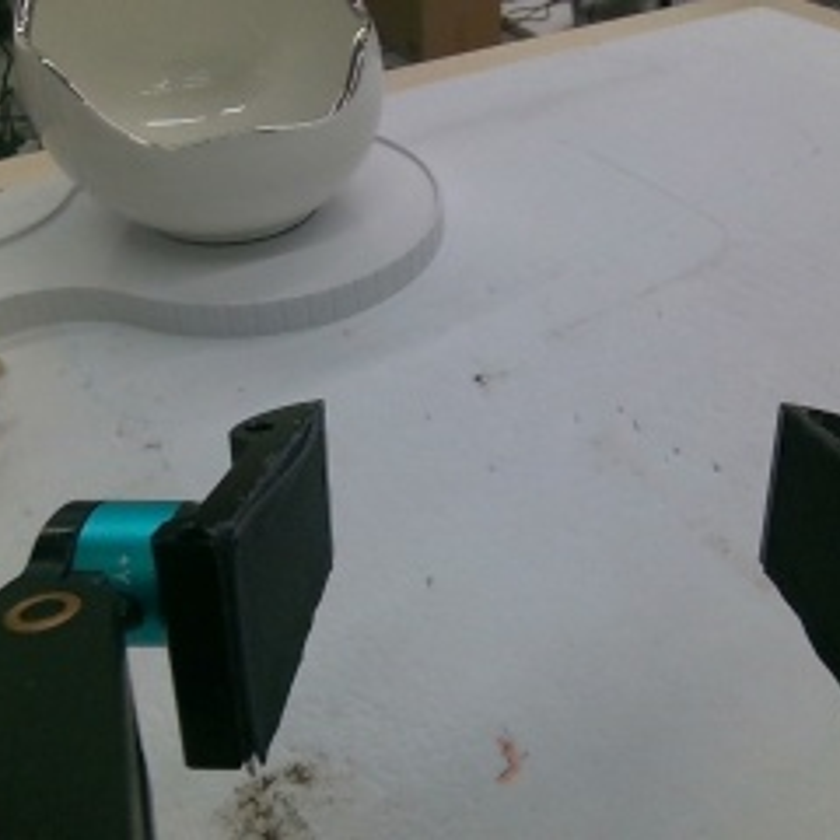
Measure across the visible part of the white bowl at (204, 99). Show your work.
Physical size ≈ 12.2 cm
Edge pixels: (33, 120), (376, 120)
Size in pixels = 376 − 33 = 343 px
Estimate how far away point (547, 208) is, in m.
0.371
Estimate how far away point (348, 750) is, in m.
0.181
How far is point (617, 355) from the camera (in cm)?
29.3
